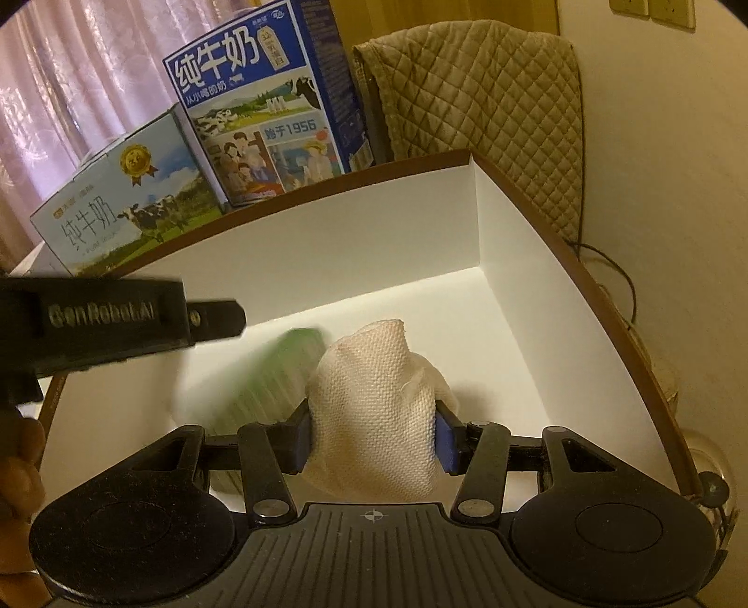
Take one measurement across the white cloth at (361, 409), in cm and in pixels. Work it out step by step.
Real span ≈ 4.4 cm
Opposite edges: (310, 407), (434, 414)
Span in pixels = √((434 − 310)² + (414 − 407)²) = 124 px
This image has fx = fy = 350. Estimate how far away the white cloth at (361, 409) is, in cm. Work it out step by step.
Depth = focal length × real span / span in pixels = 350 × 4.4 / 124 = 12.4 cm
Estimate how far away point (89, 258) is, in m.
0.397
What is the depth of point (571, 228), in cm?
67.1
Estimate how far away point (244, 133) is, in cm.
39.8
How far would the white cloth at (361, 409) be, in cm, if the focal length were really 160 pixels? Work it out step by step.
Depth = focal length × real span / span in pixels = 160 × 4.4 / 124 = 5.7 cm
